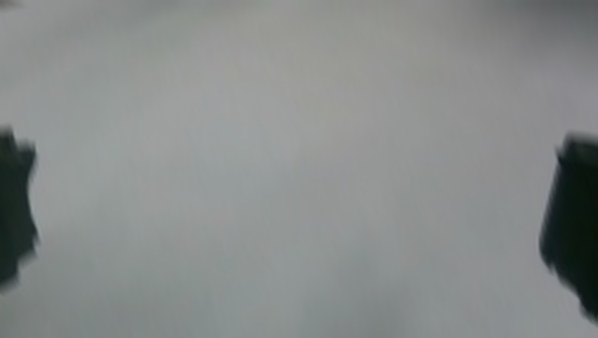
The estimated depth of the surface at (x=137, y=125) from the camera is 7.7 in.
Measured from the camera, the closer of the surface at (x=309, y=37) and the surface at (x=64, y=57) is the surface at (x=64, y=57).
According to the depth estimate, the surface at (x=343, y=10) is 11.0 in from the camera.
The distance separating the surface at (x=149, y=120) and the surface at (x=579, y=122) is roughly 7.6 in.
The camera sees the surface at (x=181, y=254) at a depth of 6.5 in.
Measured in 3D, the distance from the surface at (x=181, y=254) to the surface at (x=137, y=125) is 2.3 in.
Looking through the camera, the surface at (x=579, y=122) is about 10.1 in away.
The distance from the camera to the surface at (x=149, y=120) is 7.9 in.
